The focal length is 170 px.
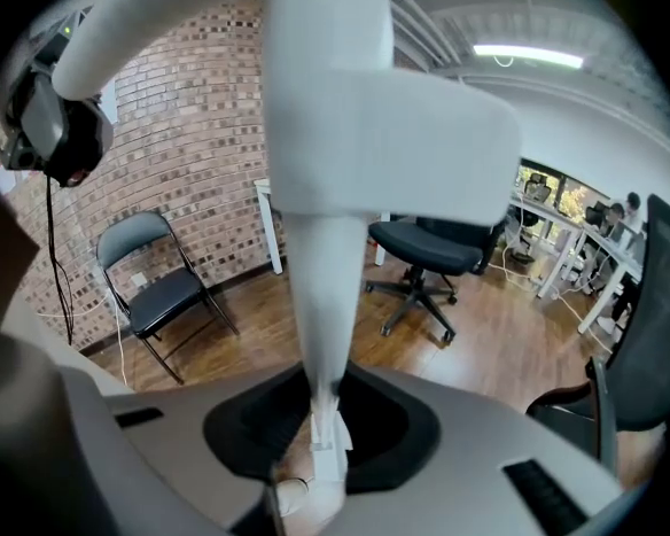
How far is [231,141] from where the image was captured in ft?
2.823

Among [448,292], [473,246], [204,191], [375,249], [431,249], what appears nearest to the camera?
[431,249]

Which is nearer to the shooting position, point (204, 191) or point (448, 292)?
point (204, 191)

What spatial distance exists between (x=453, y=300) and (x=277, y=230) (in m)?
1.459

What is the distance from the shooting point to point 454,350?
810 millimetres

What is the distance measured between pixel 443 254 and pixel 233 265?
1.371m

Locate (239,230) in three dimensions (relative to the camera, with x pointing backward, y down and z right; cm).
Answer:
(-115.9, -28.5, -70.5)

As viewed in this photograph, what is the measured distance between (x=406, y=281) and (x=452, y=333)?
0.568 m

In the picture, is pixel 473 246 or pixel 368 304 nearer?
pixel 473 246

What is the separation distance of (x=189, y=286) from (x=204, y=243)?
492mm

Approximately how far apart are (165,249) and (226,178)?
627mm

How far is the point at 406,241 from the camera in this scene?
72.0cm

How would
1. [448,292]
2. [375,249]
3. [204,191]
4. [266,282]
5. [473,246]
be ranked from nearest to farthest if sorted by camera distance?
[473,246] < [204,191] < [448,292] < [266,282] < [375,249]

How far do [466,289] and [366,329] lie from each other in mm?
933

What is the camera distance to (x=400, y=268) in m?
1.488

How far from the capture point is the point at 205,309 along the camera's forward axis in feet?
3.507

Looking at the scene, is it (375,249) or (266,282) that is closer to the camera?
(266,282)

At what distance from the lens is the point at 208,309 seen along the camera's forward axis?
1.069m

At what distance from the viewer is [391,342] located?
88.9 centimetres

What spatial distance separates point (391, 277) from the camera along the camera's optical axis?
4.529 feet

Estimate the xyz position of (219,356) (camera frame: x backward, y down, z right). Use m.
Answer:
(-0.784, 0.495, -0.643)

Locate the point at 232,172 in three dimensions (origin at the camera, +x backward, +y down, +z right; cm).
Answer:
(-96.0, -64.1, -67.4)

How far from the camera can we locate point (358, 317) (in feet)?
3.422
